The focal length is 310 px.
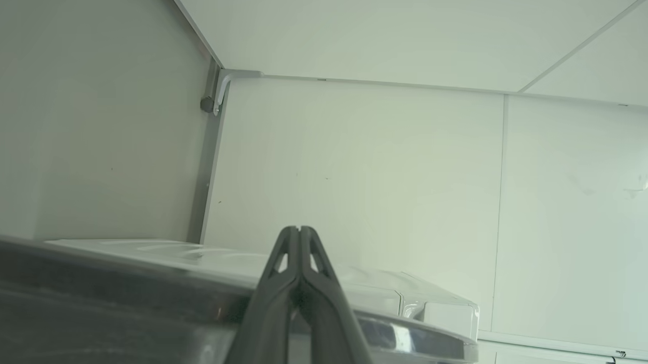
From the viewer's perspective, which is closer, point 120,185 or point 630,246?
point 120,185

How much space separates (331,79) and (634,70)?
88.7 cm

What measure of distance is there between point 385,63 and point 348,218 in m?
0.529

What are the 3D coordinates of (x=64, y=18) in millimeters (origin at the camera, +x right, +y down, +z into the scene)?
(-513, -326, 550)

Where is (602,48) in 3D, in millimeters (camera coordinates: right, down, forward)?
(717, -346, 825)

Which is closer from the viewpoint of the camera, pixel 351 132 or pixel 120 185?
pixel 120 185

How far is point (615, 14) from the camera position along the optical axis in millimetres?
720

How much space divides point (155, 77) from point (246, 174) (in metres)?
0.436

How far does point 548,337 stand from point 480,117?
75.1cm

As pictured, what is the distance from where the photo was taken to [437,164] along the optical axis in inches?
43.32

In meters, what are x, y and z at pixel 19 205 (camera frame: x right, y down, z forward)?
(-0.558, 0.043, 0.496)

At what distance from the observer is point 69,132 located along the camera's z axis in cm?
59.0

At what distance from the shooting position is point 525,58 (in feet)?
2.992

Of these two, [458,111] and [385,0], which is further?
[458,111]

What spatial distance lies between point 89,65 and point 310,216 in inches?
29.85

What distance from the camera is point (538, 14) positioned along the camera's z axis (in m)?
0.751

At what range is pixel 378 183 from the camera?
1096mm

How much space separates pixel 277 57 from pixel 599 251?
123.9 centimetres

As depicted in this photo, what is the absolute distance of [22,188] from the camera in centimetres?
49.8

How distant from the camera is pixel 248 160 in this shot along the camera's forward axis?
1.131 metres

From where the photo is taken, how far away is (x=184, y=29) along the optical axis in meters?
0.996
